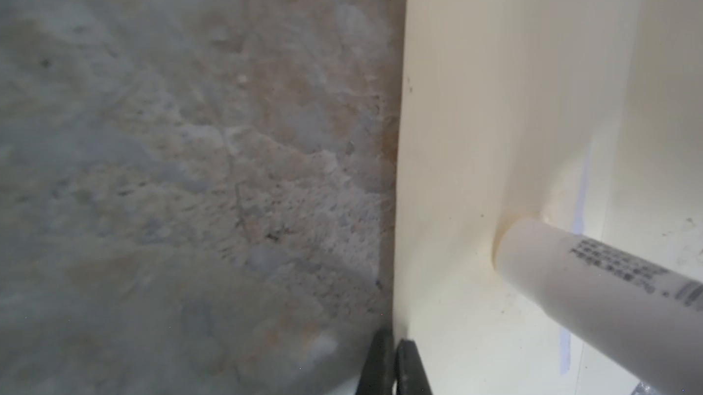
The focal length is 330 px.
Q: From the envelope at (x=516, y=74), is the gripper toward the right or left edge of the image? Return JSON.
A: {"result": "left"}
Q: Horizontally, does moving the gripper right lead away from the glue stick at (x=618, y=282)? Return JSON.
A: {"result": false}
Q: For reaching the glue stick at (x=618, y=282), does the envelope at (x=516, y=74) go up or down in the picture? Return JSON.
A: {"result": "down"}
